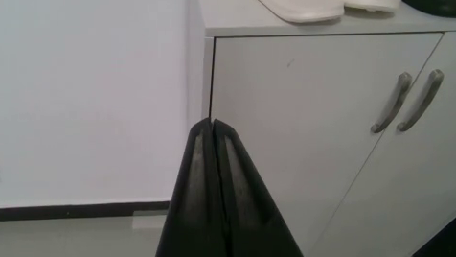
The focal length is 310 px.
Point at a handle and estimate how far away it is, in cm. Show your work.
Pixel: (435, 77)
Endpoints: (403, 132), (441, 71)
Apparent size = sqrt((441 - 403)**2 + (132 - 71)**2) = 72 px
True size ~ 6.5 cm
Distance from the camera = focal length * true size / apparent size = 310 * 6.5 / 72 = 28.0 cm
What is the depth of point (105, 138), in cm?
54.9
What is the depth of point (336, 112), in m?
0.28
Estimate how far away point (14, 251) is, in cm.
65.4
